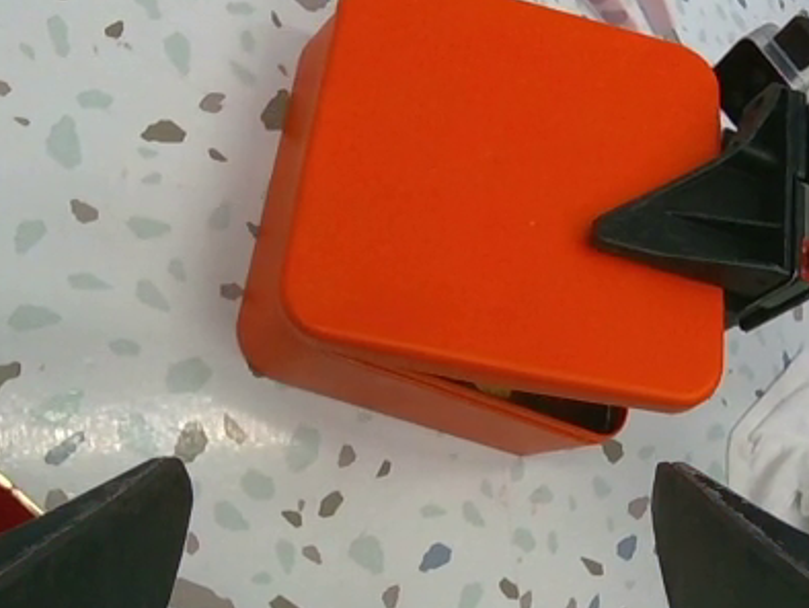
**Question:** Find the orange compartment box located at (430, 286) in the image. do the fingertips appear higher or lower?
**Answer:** Lower.

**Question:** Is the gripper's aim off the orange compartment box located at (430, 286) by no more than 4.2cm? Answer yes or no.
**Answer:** No.

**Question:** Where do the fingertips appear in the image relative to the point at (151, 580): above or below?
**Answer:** Above.

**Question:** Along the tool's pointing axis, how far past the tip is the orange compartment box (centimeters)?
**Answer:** 14.0cm.

